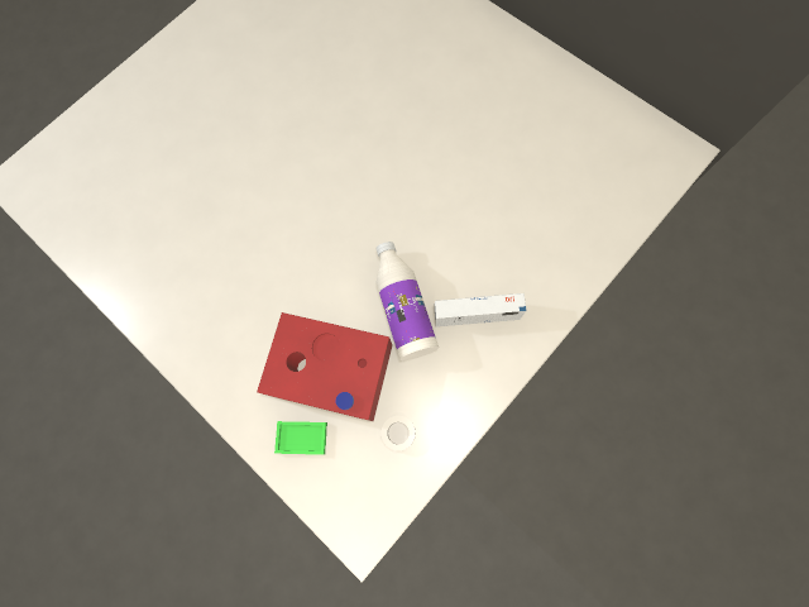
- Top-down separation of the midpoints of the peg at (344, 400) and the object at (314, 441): 0.09 m
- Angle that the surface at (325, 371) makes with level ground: 0°
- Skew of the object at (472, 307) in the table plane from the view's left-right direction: 4°
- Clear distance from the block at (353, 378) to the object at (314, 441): 0.02 m
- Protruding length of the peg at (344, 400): 0.01 m
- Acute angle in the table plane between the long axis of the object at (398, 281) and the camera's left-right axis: 73°
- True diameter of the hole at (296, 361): 0.03 m
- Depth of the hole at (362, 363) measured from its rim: 0.01 m
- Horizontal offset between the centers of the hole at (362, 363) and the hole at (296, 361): 0.10 m
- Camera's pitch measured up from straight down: 16°
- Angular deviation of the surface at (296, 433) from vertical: 90°
